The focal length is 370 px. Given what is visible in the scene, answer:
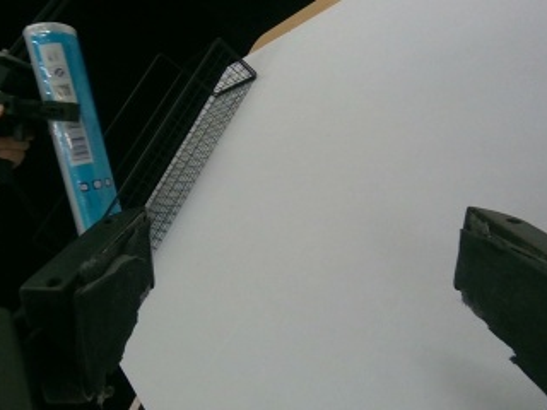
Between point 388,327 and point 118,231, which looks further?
point 388,327

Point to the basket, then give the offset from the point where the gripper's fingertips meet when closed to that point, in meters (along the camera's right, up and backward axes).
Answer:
(192, 154), offset (-0.132, 0.083, -0.455)

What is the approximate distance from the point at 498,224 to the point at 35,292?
9.3 cm

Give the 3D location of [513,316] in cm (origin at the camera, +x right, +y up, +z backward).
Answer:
(5.1, -2.4, -7.8)

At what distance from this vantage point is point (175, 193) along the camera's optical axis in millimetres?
533

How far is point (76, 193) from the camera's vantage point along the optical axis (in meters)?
0.47

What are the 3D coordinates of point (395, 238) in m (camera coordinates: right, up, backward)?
(0.073, -0.020, -0.222)

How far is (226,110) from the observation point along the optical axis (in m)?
0.56

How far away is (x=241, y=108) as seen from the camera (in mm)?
522

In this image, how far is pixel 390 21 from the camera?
1.172 feet

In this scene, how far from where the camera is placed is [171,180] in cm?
57.4

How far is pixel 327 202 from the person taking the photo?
0.28m

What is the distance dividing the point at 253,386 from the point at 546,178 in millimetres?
204

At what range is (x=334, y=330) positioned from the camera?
0.22 m

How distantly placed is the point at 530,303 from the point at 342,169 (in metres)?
0.22

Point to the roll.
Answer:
(79,142)

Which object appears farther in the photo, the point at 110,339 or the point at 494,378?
the point at 494,378

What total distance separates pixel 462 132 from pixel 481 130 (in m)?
0.01

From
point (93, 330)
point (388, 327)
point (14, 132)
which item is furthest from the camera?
point (14, 132)
